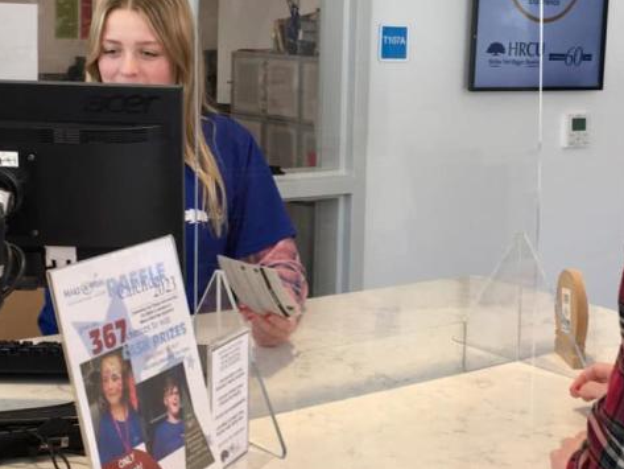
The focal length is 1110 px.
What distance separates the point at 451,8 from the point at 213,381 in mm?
1084

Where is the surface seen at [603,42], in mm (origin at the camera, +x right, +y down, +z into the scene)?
(1059, -694, 3943)

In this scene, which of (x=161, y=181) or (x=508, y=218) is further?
(x=508, y=218)

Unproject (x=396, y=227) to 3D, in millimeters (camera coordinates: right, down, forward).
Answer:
(148, -12, 1945)

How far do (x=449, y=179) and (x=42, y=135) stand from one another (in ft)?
2.74

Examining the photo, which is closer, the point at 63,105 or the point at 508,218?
the point at 63,105

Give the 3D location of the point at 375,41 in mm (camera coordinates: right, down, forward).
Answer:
(117, -358, 2037)

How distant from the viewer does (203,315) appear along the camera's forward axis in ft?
5.05

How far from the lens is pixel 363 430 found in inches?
60.0

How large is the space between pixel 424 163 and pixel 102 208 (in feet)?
2.41

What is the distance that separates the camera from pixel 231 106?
79.0 inches

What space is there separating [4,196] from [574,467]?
75 centimetres

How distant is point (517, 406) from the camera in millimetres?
1640

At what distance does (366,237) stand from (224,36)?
49 centimetres

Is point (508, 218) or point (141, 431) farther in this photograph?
point (508, 218)

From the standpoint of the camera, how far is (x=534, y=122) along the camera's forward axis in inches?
80.4

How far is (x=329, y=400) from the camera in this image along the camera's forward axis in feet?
5.46

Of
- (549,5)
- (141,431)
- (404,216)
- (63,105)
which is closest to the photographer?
(141,431)

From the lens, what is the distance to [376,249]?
2.01 metres

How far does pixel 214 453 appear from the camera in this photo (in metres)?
1.27

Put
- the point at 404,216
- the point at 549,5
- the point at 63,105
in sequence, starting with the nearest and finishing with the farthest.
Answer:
the point at 63,105 → the point at 404,216 → the point at 549,5

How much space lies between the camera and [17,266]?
1457mm

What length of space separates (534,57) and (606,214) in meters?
1.90
